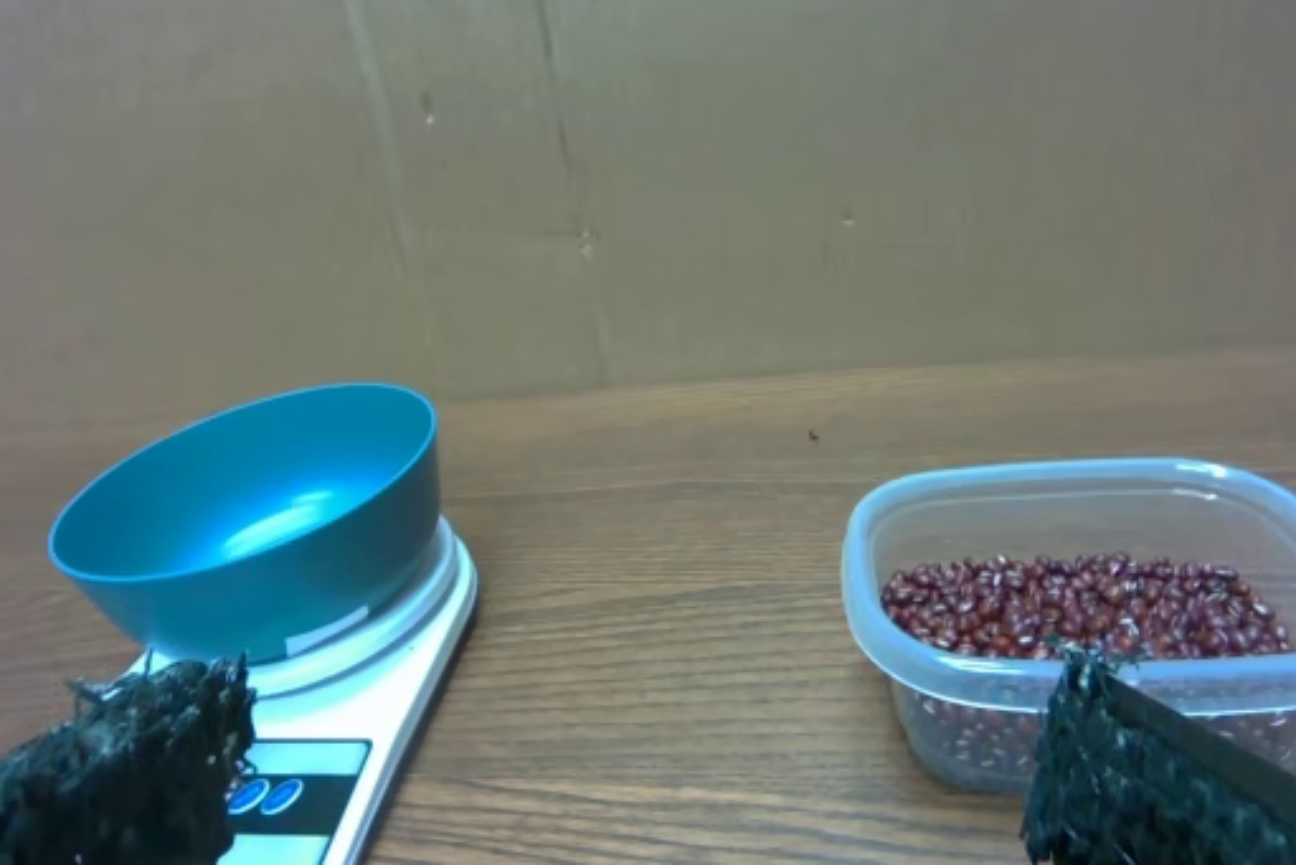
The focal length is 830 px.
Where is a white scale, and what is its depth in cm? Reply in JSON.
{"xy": [343, 696], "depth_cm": 34.2}
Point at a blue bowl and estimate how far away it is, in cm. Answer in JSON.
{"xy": [277, 556], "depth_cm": 30.8}
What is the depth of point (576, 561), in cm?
44.4
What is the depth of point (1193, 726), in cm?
7.7
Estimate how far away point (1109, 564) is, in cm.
31.9
